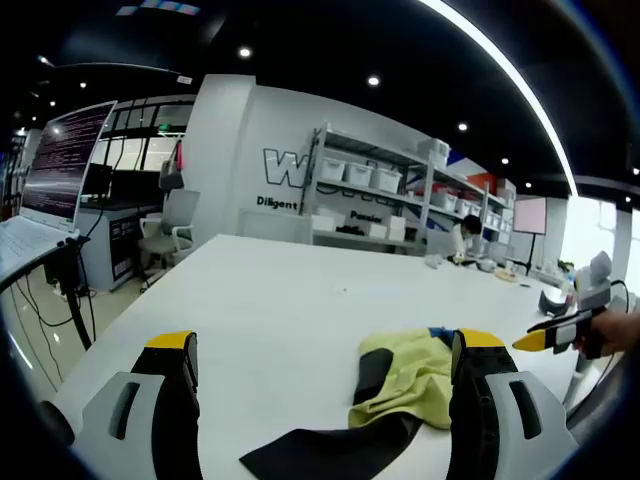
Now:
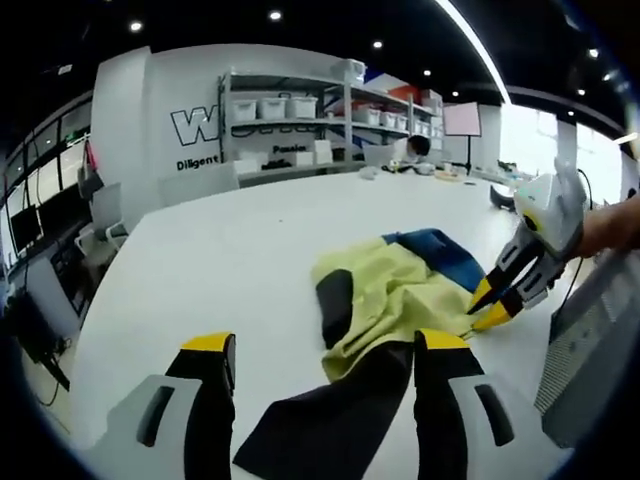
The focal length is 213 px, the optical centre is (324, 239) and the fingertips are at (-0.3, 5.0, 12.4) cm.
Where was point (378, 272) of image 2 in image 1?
[415, 358]
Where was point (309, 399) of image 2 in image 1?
[328, 434]
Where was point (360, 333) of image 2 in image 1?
[385, 399]
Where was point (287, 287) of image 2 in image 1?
[334, 350]
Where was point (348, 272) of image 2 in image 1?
[391, 352]
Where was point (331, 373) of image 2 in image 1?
[353, 421]
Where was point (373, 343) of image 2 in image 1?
[392, 409]
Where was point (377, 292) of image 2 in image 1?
[408, 373]
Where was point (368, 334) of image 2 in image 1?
[391, 402]
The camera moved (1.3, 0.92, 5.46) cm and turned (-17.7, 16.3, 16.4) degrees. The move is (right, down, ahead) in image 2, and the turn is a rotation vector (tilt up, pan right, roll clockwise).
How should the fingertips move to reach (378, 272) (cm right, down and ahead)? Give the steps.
Same point in image 1: (415, 358)
Lens distortion: too large to triangulate
Estimated depth ≈ 24.7 cm
Right of the camera ≈ 6.5 cm
Down from the camera ≈ 4.0 cm
From the fingertips = (right, down, depth) - fingertips = (6.5, 4.0, 24.7) - (-0.3, 5.0, 12.4) = (6.8, -1.0, 12.3) cm
Between the fingers? no
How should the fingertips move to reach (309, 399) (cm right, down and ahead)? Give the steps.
Same point in image 1: (328, 434)
Lens distortion: too large to triangulate
Estimated depth ≈ 13.1 cm
Right of the camera ≈ -1.2 cm
Down from the camera ≈ 12.5 cm
From the fingertips = (right, down, depth) - fingertips = (-1.2, 12.5, 13.1) - (-0.3, 5.0, 12.4) = (-0.9, 7.5, 0.7) cm
Between the fingers? no
